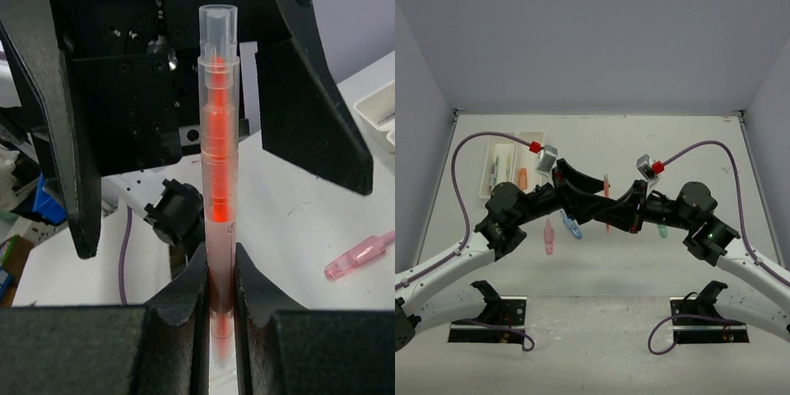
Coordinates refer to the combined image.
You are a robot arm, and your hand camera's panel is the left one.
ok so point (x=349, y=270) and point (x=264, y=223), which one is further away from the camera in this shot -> Point (x=264, y=223)
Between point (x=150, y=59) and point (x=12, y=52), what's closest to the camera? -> Point (x=12, y=52)
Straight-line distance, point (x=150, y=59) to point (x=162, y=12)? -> 2.5 centimeters
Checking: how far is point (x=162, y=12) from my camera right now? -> 14.4 centimeters
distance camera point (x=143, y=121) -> 14.7 centimeters
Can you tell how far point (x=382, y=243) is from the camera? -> 39.9 centimeters
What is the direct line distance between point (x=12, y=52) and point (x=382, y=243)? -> 43.1 centimeters
